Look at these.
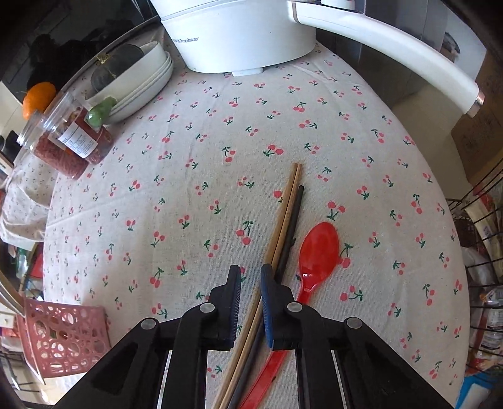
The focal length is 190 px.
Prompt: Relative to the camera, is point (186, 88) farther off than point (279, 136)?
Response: yep

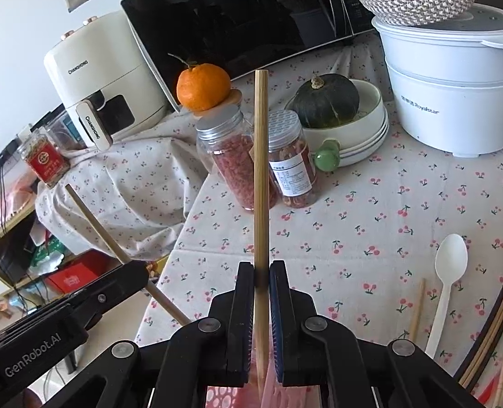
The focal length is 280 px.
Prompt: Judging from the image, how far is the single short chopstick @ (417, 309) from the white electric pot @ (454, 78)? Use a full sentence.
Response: The real-world distance between the single short chopstick @ (417, 309) and the white electric pot @ (454, 78) is approximately 9.9 inches.

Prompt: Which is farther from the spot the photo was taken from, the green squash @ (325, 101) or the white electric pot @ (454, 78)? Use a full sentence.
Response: Measured from the camera, the farther of the green squash @ (325, 101) and the white electric pot @ (454, 78) is the green squash.

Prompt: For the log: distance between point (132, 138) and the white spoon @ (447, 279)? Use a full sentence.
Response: Point (132, 138) and the white spoon @ (447, 279) are 24.1 inches apart.

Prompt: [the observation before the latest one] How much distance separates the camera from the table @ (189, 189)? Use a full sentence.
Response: Measured from the camera, the table @ (189, 189) is 6.6 inches away.

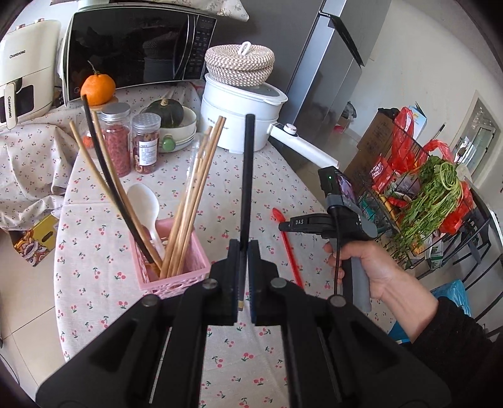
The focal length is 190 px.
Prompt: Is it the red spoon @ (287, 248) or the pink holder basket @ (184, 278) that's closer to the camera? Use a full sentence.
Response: Between the pink holder basket @ (184, 278) and the red spoon @ (287, 248), the nearer to the camera turns out to be the pink holder basket.

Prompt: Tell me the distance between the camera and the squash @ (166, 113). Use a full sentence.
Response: Along the camera's viewing axis, the squash @ (166, 113) is 15.6 inches out.

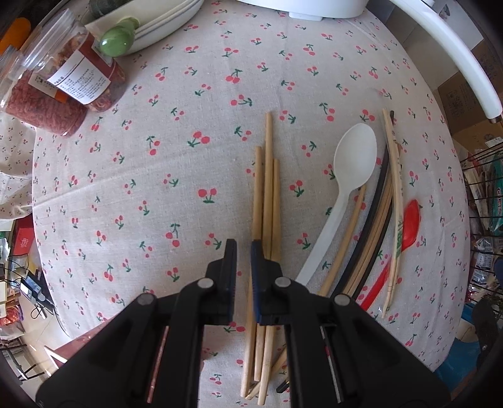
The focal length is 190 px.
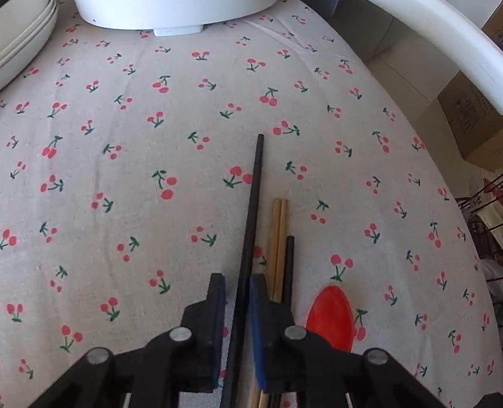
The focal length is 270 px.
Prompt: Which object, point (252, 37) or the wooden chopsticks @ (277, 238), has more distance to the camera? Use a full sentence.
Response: Out of point (252, 37) and the wooden chopsticks @ (277, 238), the one further from the camera is point (252, 37).

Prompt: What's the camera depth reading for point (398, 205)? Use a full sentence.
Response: The camera is separated from point (398, 205) by 6.2 inches.

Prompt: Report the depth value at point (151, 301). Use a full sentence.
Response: From the viewpoint of this photo, point (151, 301) is 4.6 inches away.

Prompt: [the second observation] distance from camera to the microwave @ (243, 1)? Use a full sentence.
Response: The camera depth at the microwave @ (243, 1) is 15.6 inches.

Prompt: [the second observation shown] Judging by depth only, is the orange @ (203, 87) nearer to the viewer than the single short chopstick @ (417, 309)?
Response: nope

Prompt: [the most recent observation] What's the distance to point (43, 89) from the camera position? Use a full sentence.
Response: The distance between the lens and point (43, 89) is 6.0 inches.

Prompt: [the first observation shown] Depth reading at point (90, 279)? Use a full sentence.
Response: The camera is separated from point (90, 279) by 6.3 inches.

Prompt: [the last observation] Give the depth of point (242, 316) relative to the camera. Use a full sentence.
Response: From the lens, point (242, 316) is about 4.8 inches away.

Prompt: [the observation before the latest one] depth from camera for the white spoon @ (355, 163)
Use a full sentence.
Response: The depth of the white spoon @ (355, 163) is 5.1 inches.

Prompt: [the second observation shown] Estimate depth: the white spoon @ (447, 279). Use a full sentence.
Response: The z-distance from the camera to the white spoon @ (447, 279) is 8.8 inches.

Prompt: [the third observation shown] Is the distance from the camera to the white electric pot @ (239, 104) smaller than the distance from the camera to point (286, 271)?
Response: nope

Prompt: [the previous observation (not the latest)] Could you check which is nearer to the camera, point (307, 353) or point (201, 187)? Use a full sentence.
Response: Checking point (307, 353) against point (201, 187), the one with less depth is point (307, 353).

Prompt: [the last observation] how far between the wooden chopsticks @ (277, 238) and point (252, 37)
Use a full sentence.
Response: The vector from the wooden chopsticks @ (277, 238) to point (252, 37) has a length of 6.8 inches.

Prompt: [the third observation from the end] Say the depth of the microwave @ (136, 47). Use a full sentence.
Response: The microwave @ (136, 47) has a depth from the camera of 13.2 inches.

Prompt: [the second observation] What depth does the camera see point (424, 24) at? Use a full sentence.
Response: Along the camera's viewing axis, point (424, 24) is 9.0 inches out.

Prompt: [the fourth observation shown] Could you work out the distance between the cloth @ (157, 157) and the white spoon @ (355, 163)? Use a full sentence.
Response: Measured point to point, the cloth @ (157, 157) and the white spoon @ (355, 163) are 6.2 inches apart.

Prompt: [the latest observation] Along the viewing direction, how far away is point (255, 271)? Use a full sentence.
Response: From where the picture was taken, point (255, 271) is about 5.2 inches away.

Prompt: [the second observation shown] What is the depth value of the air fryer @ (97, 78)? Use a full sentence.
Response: The depth of the air fryer @ (97, 78) is 19.0 inches.

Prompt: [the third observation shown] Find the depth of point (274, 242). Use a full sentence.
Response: The depth of point (274, 242) is 14.2 inches.

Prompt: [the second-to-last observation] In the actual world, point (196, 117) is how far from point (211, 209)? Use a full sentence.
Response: A straight line from point (196, 117) to point (211, 209) would be 3.0 inches long.

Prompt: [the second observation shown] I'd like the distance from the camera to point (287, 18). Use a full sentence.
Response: Measured from the camera, point (287, 18) is 16.9 inches away.

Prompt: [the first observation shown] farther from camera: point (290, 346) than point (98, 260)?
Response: nope

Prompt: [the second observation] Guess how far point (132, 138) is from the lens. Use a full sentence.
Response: Measured from the camera, point (132, 138) is 22.4 inches away.

